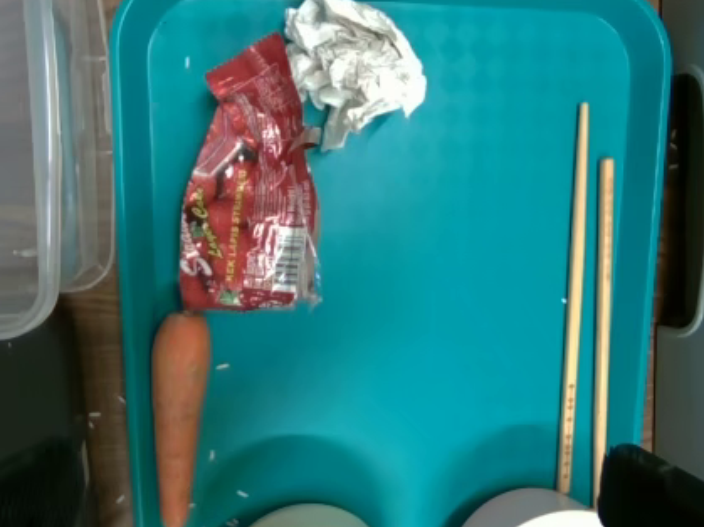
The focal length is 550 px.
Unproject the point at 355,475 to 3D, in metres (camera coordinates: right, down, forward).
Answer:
(0.002, 0.129, 0.328)

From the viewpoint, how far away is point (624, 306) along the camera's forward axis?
0.338 meters

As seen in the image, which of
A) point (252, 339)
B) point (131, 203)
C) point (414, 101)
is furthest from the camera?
point (252, 339)

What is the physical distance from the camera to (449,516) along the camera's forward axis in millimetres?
341

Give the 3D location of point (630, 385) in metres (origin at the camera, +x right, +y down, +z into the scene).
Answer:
(0.174, 0.076, 0.340)

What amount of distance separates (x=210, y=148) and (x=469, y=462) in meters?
0.241

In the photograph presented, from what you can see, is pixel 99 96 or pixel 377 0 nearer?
pixel 99 96

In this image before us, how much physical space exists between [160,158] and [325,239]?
98 millimetres

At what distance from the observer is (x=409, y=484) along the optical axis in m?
0.334

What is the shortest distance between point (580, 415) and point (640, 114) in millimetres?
187

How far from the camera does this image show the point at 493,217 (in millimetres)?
321

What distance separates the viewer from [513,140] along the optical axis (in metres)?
0.317

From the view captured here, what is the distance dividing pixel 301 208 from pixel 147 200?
0.270 feet

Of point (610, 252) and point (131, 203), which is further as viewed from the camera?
point (610, 252)

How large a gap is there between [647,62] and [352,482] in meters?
0.301

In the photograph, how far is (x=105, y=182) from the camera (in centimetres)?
27.9

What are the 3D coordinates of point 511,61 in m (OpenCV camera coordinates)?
(0.090, -0.115, 0.311)

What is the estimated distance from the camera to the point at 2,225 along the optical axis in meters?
0.280

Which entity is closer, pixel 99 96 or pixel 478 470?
pixel 99 96

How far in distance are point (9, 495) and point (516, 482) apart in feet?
1.083

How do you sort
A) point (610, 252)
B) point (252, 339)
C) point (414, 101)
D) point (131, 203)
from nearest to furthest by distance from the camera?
point (414, 101), point (131, 203), point (252, 339), point (610, 252)

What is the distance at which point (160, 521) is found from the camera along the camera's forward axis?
1.000ft

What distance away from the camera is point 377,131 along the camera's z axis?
0.997ft
